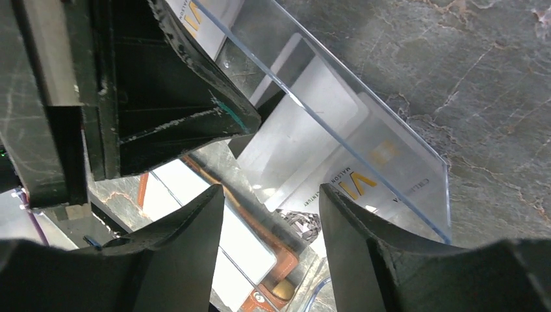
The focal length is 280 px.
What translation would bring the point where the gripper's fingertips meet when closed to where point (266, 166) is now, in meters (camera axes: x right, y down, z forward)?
(-0.004, -0.011, 0.026)

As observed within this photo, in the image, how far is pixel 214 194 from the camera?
0.411 feet

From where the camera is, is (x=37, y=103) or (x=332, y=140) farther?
(x=332, y=140)

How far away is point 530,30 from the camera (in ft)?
0.34

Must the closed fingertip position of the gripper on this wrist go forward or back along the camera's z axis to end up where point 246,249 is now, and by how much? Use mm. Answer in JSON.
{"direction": "forward", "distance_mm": 61}

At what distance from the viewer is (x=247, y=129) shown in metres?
0.16

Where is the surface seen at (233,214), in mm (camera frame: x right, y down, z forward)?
(-30, 43, 210)

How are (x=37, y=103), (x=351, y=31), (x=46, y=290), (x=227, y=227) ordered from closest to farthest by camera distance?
(x=46, y=290) < (x=37, y=103) < (x=351, y=31) < (x=227, y=227)

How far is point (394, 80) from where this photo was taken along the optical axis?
0.13 metres

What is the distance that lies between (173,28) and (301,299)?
8.47 inches

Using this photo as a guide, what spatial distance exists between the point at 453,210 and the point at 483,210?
1.2 centimetres

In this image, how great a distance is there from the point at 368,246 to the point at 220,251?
17.9 centimetres

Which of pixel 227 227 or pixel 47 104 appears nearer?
pixel 47 104

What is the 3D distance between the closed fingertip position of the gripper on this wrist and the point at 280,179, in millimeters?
23

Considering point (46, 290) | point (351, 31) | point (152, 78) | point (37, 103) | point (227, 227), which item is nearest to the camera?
point (46, 290)

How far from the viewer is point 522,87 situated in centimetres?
11.0

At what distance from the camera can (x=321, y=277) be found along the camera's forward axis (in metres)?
0.20

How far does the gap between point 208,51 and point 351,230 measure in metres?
0.14

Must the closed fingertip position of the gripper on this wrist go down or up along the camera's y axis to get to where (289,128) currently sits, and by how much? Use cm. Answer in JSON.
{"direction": "up", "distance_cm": 3.3}

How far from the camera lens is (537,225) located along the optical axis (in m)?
0.12

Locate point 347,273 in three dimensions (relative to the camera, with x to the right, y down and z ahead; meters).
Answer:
(0.025, 0.040, 0.096)

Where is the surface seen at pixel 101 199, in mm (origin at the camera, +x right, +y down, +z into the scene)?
(-211, 52, 342)

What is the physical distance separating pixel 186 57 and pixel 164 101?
0.087 ft

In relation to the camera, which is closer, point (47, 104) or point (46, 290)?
point (46, 290)

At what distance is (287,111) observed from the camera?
0.514 feet

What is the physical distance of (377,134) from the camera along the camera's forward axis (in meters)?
0.14

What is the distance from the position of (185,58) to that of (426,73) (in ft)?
0.34
